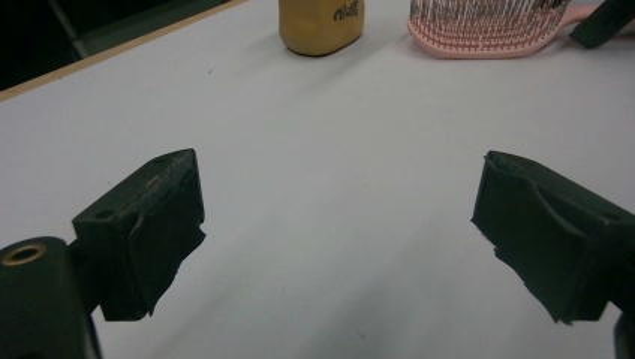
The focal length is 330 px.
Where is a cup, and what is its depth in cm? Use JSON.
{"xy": [322, 26], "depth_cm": 28.0}
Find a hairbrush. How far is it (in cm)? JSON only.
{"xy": [487, 29], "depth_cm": 26.3}
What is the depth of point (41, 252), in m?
0.062
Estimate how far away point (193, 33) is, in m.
0.395
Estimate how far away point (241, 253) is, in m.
0.158
